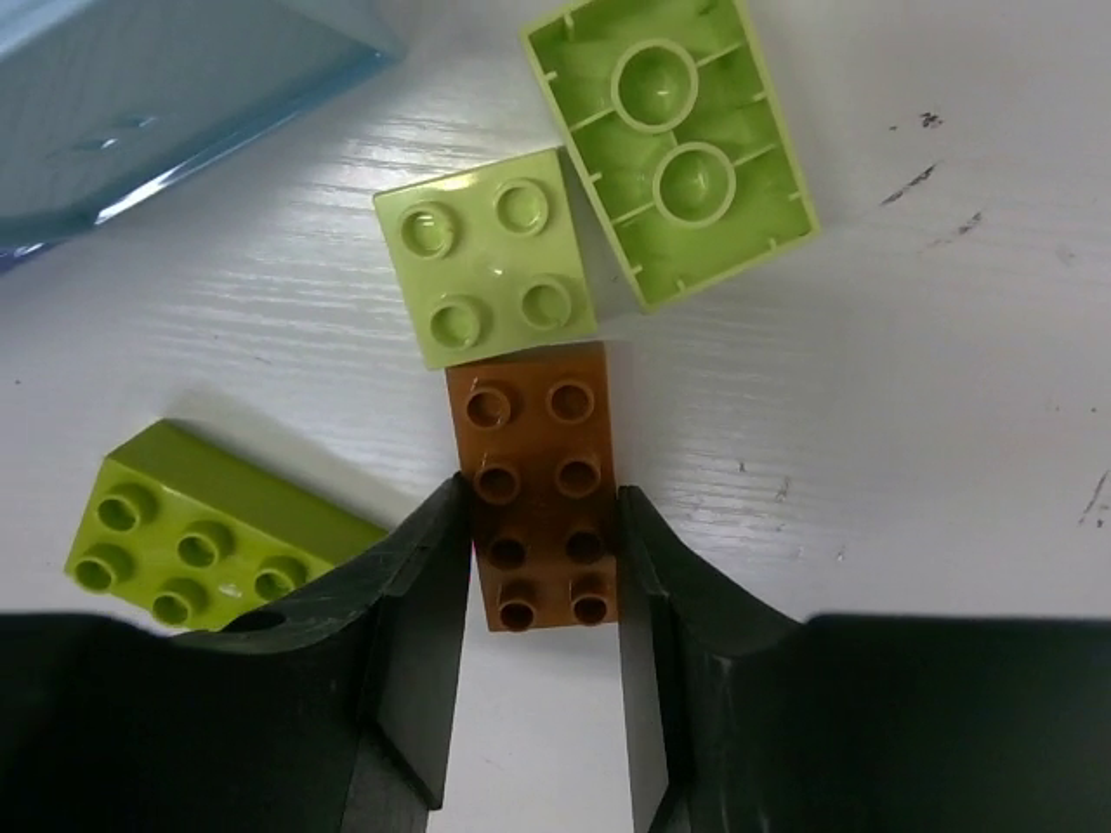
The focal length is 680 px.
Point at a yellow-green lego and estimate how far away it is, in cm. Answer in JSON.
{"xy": [483, 243], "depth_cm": 11.3}
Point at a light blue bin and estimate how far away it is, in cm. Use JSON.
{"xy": [125, 94], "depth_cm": 7.7}
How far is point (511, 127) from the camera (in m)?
0.12
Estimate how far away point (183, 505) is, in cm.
13.3
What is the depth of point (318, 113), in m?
0.12
